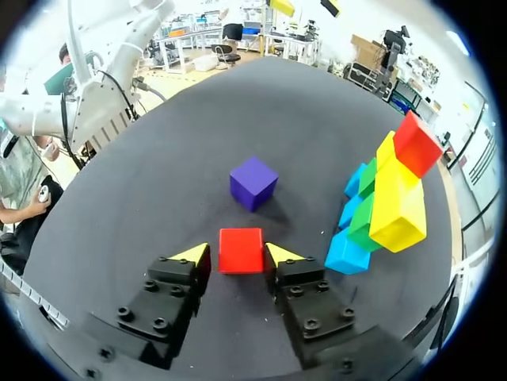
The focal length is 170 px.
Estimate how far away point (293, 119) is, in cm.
23.6
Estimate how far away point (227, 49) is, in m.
1.593
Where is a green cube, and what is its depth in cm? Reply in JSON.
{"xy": [360, 224], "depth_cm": 9.3}
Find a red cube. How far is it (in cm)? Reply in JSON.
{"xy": [240, 252], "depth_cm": 9.8}
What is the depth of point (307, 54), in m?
2.071
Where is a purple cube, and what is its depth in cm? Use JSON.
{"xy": [252, 180], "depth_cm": 13.3}
